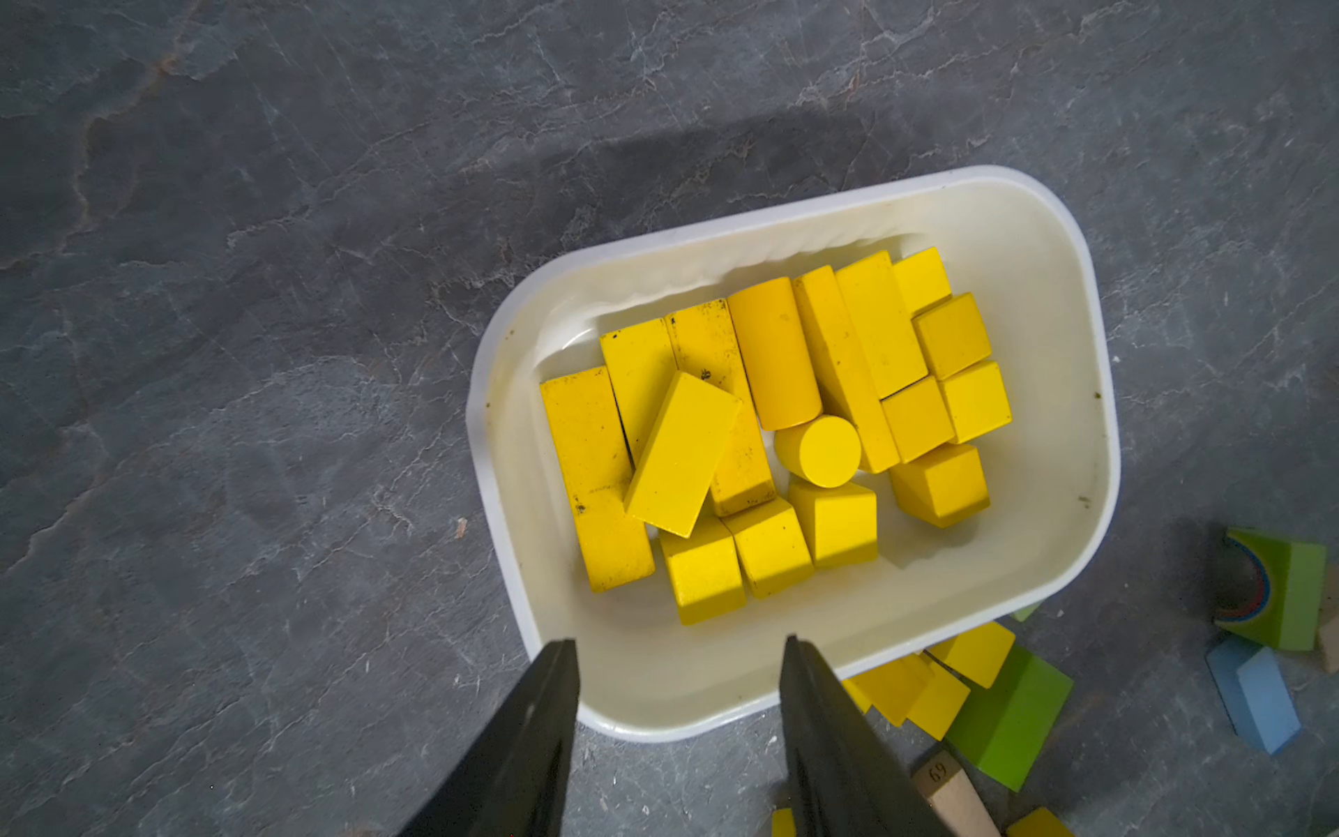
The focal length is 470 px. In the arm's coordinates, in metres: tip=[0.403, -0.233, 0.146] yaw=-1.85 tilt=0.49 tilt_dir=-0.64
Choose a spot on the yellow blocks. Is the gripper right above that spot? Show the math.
Yellow blocks: pixel (821, 451)
Where the gripper would land: (626, 524)
Error right in the picture ≈ 0.084 m
Error up in the picture ≈ 0.031 m
Picture right, in the arm's axes = (cos(yaw), sin(yaw)) = (cos(-1.85), sin(-1.85)) = (-0.276, -0.961)
Picture up, in the arm's axes = (-sin(yaw), cos(yaw)) = (0.961, -0.276)
Move = error right · picture right + error up · picture up = 0.084 · (-0.276, -0.961) + 0.031 · (0.961, -0.276) = (0.007, -0.089) m
Goal = tip + move = (0.403, -0.233) + (0.007, -0.089) = (0.410, -0.322) m
Length of the move = √(0.007² + (-0.089)²) = 0.089 m
Lined up (within 0.02 m)? 0.089 ≥ 0.02, so no
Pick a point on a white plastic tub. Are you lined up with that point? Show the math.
White plastic tub: pixel (1049, 303)
Where the gripper would land: (626, 524)
Error right in the picture ≈ 0.177 m
Error up in the picture ≈ 0.090 m
Picture right, in the arm's axes = (cos(yaw), sin(yaw)) = (cos(-1.85), sin(-1.85)) = (-0.276, -0.961)
Picture up, in the arm's axes = (-sin(yaw), cos(yaw)) = (0.961, -0.276)
Move = error right · picture right + error up · picture up = 0.177 · (-0.276, -0.961) + 0.090 · (0.961, -0.276) = (0.038, -0.195) m
Goal = tip + move = (0.403, -0.233) + (0.038, -0.195) = (0.441, -0.428) m
Length of the move = √(0.038² + (-0.195)²) = 0.199 m
Lined up (within 0.02 m)? 0.199 ≥ 0.02, so no
